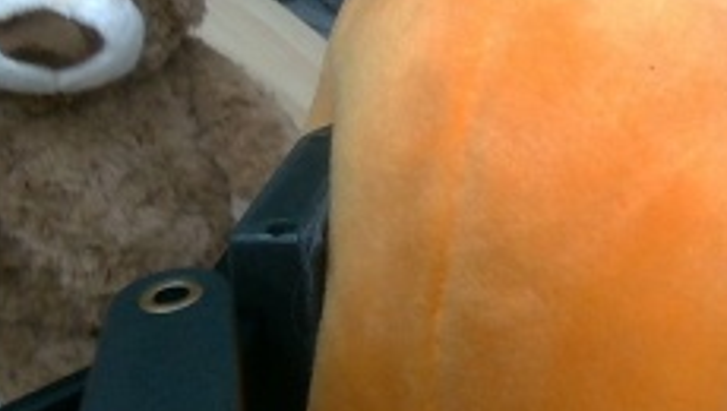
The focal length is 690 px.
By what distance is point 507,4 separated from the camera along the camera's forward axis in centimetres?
7.0

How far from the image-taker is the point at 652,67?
6.5cm

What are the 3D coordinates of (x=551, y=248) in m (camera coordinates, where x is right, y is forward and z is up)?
(0.018, 0.064, -0.004)

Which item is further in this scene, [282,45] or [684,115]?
[282,45]

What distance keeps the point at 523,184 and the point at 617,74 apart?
15 mm

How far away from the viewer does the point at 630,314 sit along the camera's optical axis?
0.202 feet

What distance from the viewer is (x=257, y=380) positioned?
80 millimetres

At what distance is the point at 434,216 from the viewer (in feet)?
0.221

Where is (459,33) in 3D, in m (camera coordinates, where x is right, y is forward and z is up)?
(0.010, 0.071, 0.018)

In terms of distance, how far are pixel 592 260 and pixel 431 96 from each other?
0.023 meters

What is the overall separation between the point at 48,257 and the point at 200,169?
0.238 feet

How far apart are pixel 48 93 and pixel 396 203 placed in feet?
0.786

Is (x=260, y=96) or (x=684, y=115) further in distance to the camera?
(x=260, y=96)

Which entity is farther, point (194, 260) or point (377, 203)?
point (194, 260)

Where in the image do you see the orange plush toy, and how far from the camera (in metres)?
(567, 222), 0.064 metres

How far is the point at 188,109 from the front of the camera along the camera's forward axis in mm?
341

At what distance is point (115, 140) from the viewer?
1.016 ft

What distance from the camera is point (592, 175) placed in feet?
0.209
